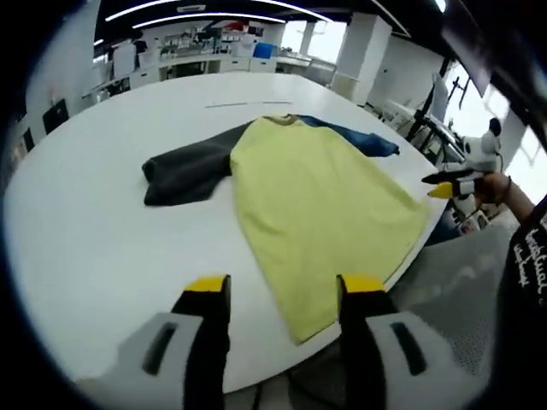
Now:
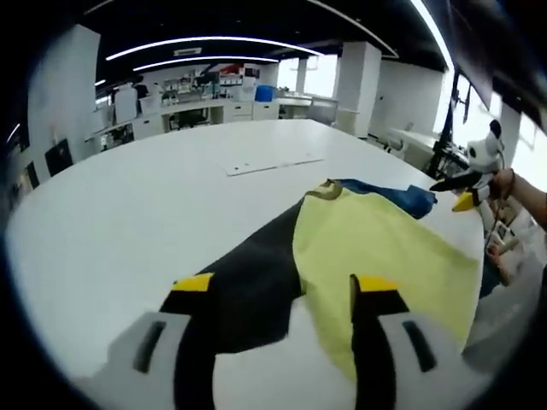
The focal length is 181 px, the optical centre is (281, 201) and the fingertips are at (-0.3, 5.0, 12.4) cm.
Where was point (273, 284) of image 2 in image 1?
[208, 161]
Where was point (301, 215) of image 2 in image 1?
[250, 127]
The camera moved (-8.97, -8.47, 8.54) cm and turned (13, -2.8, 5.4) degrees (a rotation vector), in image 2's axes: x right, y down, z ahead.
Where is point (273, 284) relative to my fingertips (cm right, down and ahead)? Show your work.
In image 1: (208, 161)
Lens distortion: too large to triangulate
Depth ≈ 19.0 cm
Right of the camera ≈ -1.0 cm
Down from the camera ≈ 9.4 cm
Offset = (right, down, depth) − fingertips = (-1.0, 9.4, 19.0) − (-0.3, 5.0, 12.4) = (-0.7, 4.4, 6.6) cm
Would the fingertips close on that exact spot? no
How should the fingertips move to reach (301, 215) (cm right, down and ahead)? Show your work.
In image 1: (250, 127)
Lens distortion: small
With the camera's turn undone = (250, 127) rotated by (-13, 2.8, -5.4) degrees = (256, 174)
Disparity in x = 256 − 301 = -45 px
Pixels from centre = 256 − 281 = -25 px
Depth = (focal length × move right − pixels from centre × move ahead) / disparity = (181 × (-8.97) − (-25) × 8.54) / (-45) = (-1623.57 − (-213.5)) / (-45) = -1410.07 / (-45) = 31.3 cm
Right of the camera = (x − centre x) × depth / focal length = (301 − 281) × 31.3 / 181 = 3.5 cm
Down from the camera = (y − centre y) × depth / focal length = (215 − 201) × 31.3 / 181 = 2.4 cm
Offset = (right, down, depth) − fingertips = (3.5, 2.4, 31.3) − (-0.3, 5.0, 12.4) = (3.8, -2.6, 18.9) cm
Would the fingertips close on that exact spot? no
